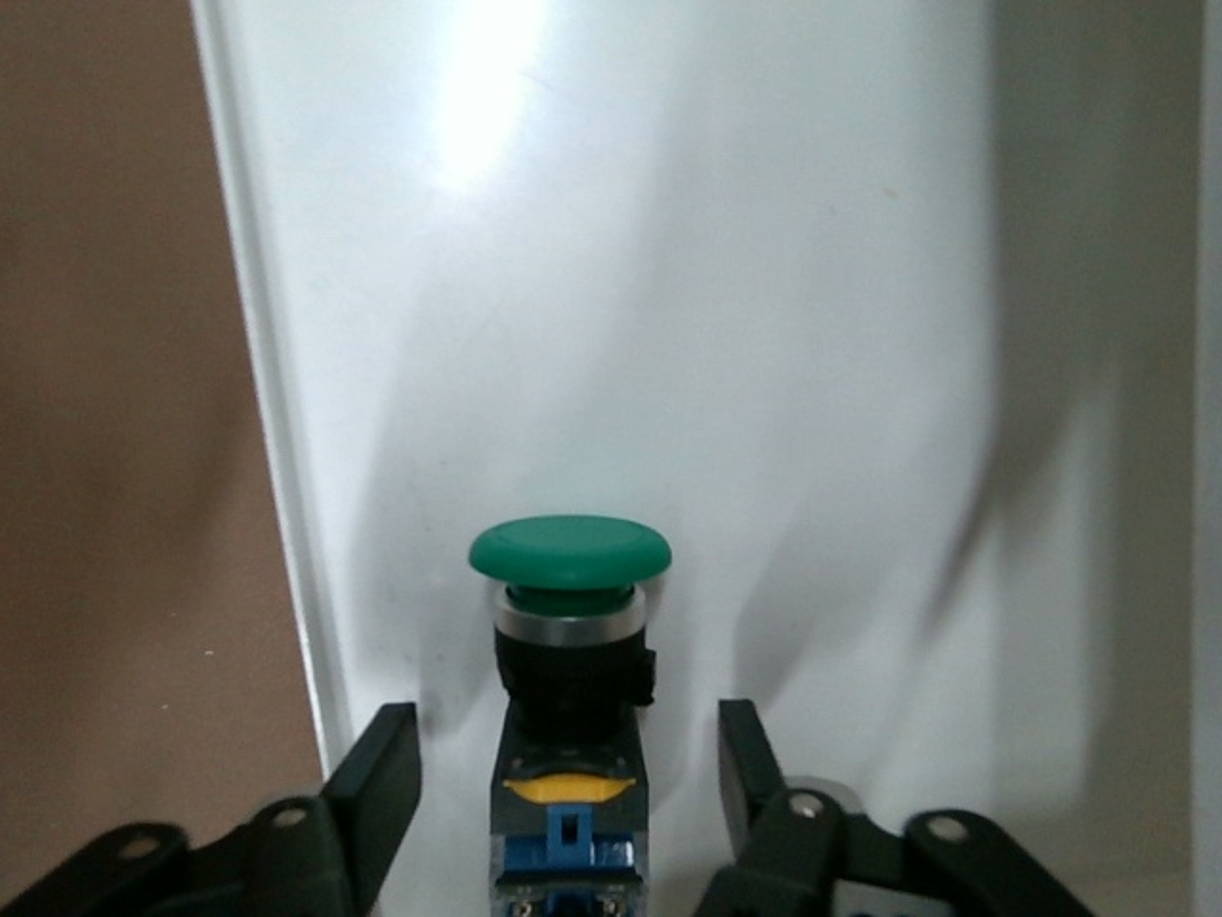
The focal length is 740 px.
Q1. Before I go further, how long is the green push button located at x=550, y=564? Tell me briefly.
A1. Best guess, 1.8 inches.

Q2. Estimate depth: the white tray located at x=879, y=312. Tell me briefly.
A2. About 7.4 inches from the camera.

